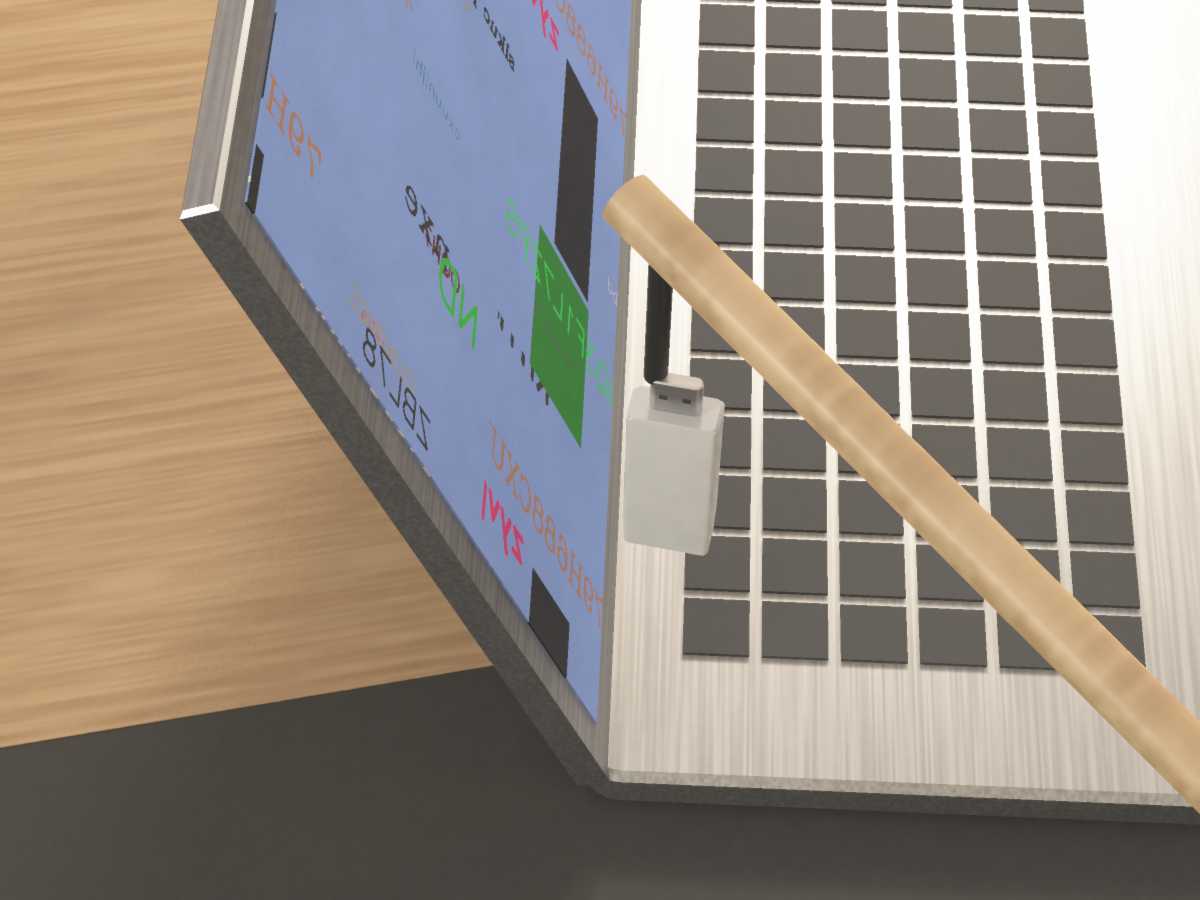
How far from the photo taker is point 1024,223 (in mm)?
771

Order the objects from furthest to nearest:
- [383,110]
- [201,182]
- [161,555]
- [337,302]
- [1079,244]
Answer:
[1079,244] > [161,555] > [383,110] > [337,302] > [201,182]

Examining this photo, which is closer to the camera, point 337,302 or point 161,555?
point 337,302

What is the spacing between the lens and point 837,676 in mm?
681

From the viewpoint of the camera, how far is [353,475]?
731 mm

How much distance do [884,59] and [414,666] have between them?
0.236 m

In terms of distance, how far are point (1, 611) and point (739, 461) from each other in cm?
18.7

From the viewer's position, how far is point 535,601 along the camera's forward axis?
637mm

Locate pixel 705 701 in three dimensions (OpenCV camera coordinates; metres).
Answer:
(0.025, 0.060, 0.676)

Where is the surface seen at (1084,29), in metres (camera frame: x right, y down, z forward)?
(0.139, -0.121, 0.818)

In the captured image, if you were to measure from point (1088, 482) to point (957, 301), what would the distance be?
0.066 m

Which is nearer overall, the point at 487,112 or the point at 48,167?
the point at 487,112

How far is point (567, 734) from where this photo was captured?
64.9cm

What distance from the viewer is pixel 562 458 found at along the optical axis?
674mm

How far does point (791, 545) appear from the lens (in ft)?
2.308

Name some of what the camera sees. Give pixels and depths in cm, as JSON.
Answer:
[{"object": "laptop", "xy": [881, 228], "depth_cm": 76.9}]

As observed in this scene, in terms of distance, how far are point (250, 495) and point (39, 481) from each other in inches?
2.13

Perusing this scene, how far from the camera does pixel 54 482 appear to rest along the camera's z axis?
28.67 inches
